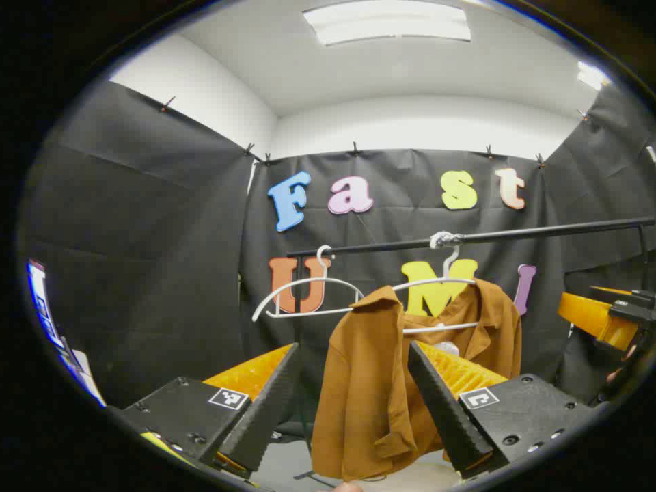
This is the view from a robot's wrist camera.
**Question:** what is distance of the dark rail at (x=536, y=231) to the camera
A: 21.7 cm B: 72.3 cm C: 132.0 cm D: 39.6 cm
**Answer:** A: 21.7 cm

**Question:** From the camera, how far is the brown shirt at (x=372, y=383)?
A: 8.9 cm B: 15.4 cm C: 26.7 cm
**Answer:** C: 26.7 cm

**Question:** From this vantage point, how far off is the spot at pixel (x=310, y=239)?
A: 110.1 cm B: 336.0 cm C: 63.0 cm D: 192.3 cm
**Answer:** A: 110.1 cm

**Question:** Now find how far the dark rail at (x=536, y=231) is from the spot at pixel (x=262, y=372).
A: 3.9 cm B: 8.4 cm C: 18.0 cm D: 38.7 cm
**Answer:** D: 38.7 cm

